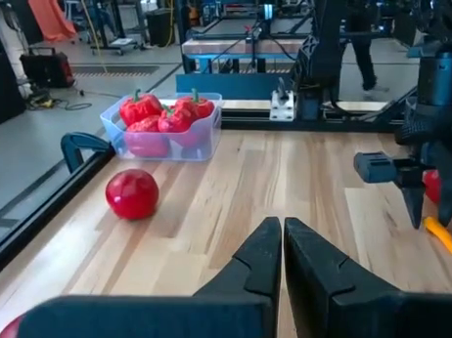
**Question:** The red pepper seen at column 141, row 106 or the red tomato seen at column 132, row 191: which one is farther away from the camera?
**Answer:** The red pepper

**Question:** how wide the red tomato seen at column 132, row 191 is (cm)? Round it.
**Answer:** About 6 cm

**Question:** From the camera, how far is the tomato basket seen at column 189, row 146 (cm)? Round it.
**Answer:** About 54 cm

